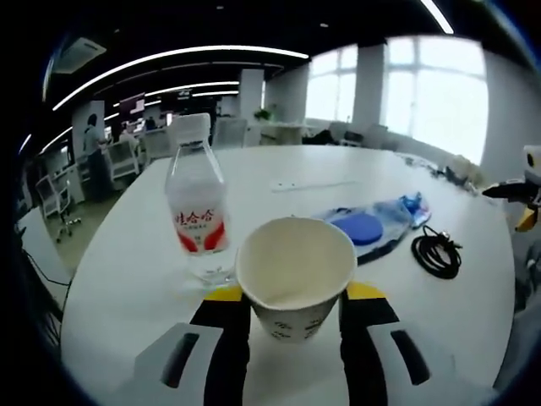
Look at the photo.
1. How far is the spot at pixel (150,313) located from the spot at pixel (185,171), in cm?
approx. 16.4 centimetres
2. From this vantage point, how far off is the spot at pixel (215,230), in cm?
approx. 14.0 centimetres
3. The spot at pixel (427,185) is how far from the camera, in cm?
approx. 59.0 centimetres
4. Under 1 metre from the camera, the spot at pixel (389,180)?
yes
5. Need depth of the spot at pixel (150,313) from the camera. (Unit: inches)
approx. 5.1 inches
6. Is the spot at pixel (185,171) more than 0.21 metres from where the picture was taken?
no
